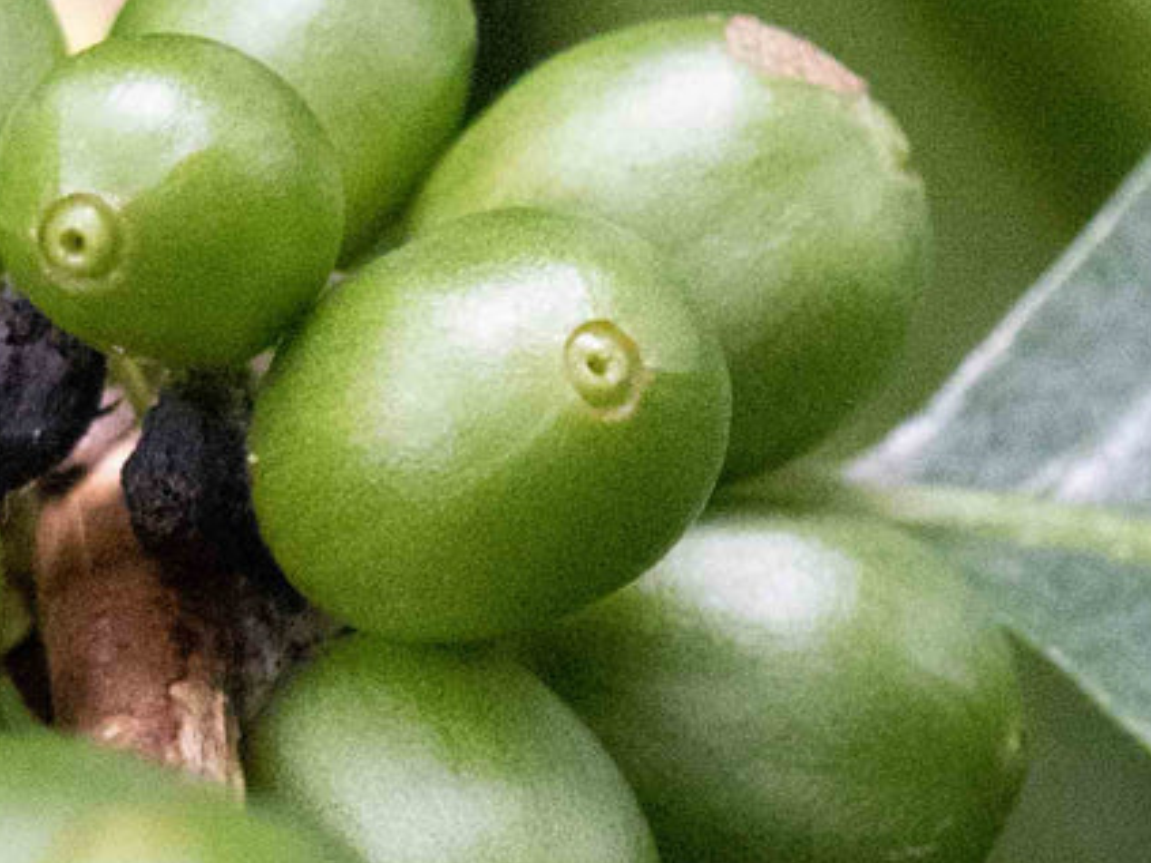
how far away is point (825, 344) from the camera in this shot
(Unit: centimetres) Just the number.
12.8
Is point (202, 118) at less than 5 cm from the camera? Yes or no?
No
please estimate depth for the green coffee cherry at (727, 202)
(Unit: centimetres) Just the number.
12.7
